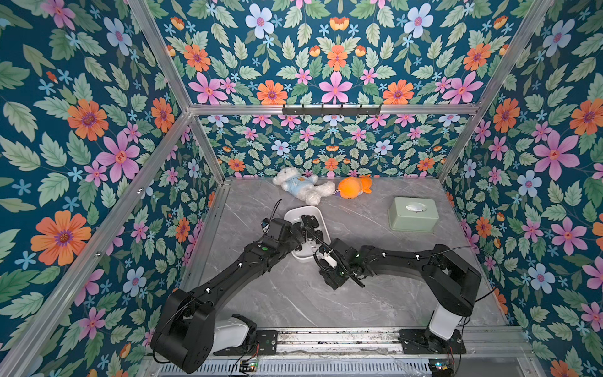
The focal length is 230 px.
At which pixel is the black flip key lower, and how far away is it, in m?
(309, 222), 1.014 m
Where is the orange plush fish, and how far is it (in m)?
(349, 187), 1.091 m
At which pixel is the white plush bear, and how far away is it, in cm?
(306, 189), 105.3 cm
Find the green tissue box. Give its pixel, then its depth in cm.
(420, 215), 97.1 cm
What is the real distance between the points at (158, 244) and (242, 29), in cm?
78.0
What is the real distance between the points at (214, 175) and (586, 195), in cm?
139.2
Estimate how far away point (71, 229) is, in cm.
52.6
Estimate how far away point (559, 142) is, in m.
0.66
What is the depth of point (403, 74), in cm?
85.5
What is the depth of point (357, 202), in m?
1.13
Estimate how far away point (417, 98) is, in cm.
92.7
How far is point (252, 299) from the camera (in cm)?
84.6
